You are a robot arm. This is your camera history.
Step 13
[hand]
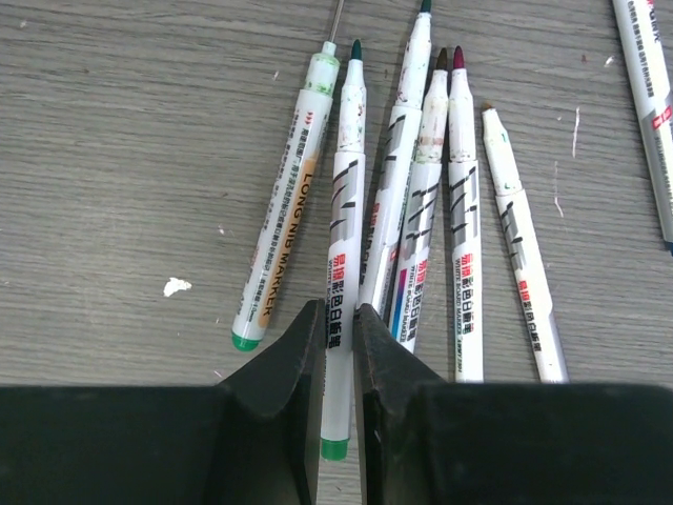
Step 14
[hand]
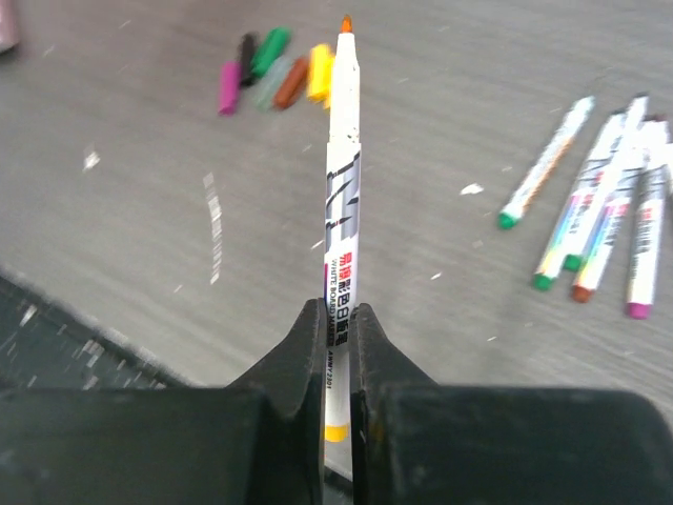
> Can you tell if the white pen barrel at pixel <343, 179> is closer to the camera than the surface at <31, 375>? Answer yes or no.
yes
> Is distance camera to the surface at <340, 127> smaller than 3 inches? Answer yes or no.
no
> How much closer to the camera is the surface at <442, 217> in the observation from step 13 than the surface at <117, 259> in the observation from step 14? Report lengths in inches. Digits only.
6.1
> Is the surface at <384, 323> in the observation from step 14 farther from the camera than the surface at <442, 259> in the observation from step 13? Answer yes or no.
yes
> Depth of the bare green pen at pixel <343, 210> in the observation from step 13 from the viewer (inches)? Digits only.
5.8
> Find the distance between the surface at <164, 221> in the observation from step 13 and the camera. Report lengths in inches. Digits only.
6.3
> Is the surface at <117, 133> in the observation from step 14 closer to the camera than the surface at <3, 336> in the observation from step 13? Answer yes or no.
no
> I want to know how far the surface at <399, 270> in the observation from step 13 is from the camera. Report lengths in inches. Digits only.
6.3
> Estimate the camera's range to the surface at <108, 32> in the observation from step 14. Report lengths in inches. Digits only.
15.1
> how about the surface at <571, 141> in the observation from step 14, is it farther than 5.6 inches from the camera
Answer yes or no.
yes
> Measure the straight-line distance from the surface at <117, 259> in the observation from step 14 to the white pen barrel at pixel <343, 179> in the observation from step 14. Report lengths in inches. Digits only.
9.8
